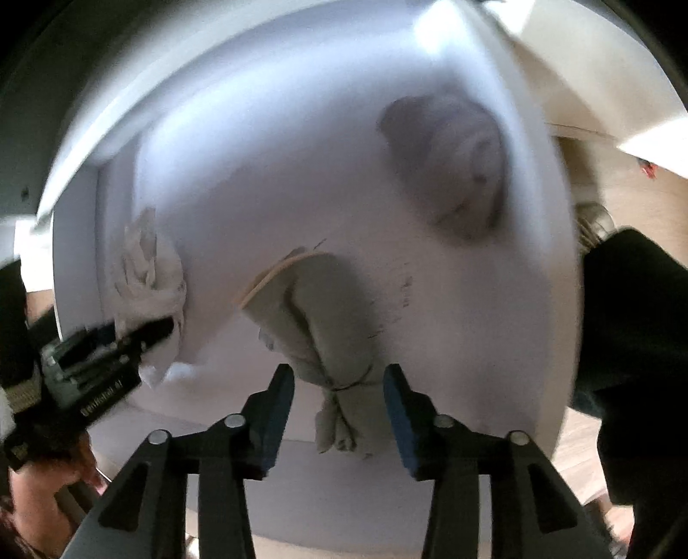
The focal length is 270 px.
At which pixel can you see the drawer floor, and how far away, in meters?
(267,181), 0.169 meters

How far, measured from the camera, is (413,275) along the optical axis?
0.153 meters

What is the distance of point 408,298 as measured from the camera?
0.154m

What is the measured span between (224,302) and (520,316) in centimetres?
20.5

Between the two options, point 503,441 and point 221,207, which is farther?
point 221,207

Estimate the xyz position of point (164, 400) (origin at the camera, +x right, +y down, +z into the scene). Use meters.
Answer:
(-0.185, 0.109, 0.219)

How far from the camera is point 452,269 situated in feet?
0.481

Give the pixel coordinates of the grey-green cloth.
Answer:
(318, 310)

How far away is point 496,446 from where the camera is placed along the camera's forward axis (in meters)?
0.063

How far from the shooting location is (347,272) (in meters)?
0.160

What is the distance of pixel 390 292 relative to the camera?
15.7cm

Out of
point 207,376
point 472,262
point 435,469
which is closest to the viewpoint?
point 435,469

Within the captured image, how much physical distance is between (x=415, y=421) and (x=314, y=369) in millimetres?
86

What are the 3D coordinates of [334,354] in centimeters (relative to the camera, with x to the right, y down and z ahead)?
(-0.3, 3.3, 15.0)

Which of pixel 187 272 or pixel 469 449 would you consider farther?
pixel 187 272

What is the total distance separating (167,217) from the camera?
19.2 centimetres

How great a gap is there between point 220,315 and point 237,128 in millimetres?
151

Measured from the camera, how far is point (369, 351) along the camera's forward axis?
0.159 metres

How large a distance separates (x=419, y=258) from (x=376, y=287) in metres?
0.031
